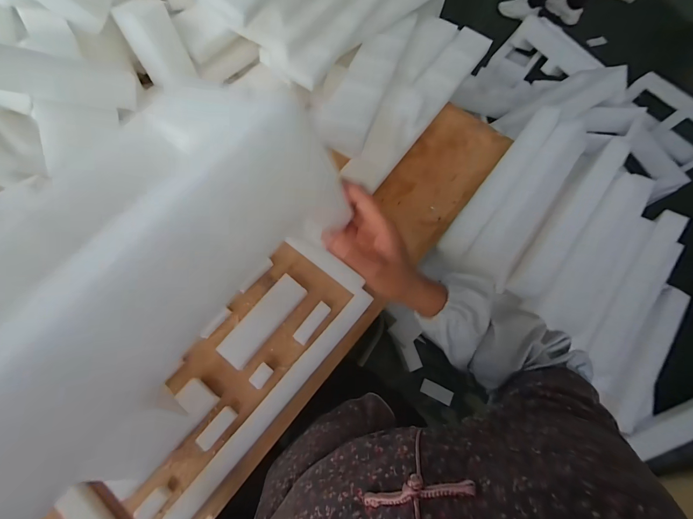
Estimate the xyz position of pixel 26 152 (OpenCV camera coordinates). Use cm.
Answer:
(-48.5, -16.2, 46.8)

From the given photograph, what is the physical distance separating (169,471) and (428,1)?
1027 mm

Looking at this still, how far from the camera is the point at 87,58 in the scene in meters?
0.483

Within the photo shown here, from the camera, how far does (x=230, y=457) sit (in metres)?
0.461

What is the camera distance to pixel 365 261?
0.918ft

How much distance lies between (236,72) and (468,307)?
1.890 feet

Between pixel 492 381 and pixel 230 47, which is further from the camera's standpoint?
pixel 230 47

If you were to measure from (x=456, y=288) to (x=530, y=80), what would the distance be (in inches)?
66.40

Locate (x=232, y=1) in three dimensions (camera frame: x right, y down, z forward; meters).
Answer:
(-0.151, -0.341, 0.408)

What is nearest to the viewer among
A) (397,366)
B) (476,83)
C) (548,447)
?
(548,447)

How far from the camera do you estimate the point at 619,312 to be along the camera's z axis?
67.5cm

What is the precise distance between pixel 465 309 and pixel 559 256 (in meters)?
0.483

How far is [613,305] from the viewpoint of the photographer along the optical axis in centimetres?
67.2

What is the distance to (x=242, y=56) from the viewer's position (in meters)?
0.565

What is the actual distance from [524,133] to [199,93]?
709 millimetres

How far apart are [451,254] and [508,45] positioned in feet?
5.339

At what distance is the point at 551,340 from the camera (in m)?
0.333

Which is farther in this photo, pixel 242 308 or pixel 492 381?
pixel 242 308

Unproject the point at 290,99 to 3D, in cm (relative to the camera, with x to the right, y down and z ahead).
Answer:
(-10.3, -29.8, 57.3)

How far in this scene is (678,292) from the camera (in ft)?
3.000

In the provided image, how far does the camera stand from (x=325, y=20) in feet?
1.705

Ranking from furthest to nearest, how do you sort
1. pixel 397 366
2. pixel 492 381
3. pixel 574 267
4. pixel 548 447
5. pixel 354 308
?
pixel 397 366, pixel 574 267, pixel 354 308, pixel 492 381, pixel 548 447

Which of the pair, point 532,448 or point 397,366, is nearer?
point 532,448
